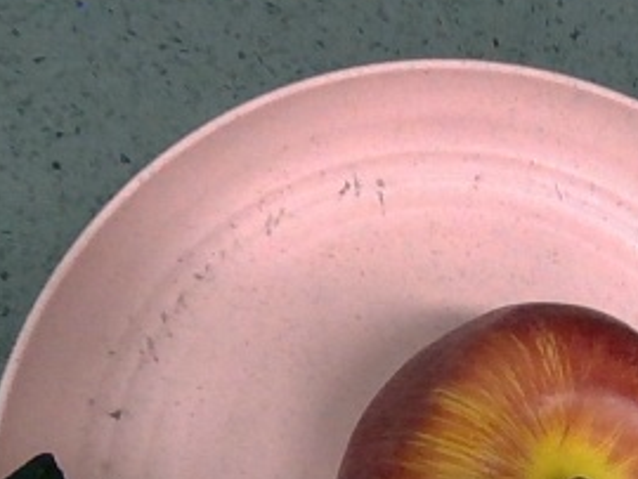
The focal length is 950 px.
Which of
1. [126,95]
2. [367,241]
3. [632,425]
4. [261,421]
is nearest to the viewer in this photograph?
[632,425]

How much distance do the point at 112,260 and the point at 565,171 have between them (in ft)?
0.404

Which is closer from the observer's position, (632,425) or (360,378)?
(632,425)

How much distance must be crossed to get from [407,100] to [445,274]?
0.155ft

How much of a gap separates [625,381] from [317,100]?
114 mm

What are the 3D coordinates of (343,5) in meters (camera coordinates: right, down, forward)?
(0.008, -0.072, 0.298)

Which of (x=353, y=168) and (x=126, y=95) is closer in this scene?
(x=353, y=168)

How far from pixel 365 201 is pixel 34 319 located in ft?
0.297

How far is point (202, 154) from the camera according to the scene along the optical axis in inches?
9.31

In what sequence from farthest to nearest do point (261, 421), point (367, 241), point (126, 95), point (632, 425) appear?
point (126, 95) > point (367, 241) > point (261, 421) > point (632, 425)

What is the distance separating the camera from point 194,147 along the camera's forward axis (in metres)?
0.235

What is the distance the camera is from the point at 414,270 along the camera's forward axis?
0.249 meters

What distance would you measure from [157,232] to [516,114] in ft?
0.330

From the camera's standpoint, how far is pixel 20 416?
20.7 cm

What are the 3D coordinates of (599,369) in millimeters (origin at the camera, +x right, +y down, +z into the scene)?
(51, 24, 168)

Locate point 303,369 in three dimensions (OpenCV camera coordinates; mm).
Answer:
(-4, 33, 236)

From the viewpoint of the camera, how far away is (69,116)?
272 mm

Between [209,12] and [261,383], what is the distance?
0.121 metres

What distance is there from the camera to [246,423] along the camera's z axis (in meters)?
0.229

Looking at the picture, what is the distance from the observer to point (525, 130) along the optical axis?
0.256m

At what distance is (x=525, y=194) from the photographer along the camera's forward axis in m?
0.258

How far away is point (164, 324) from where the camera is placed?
0.233m
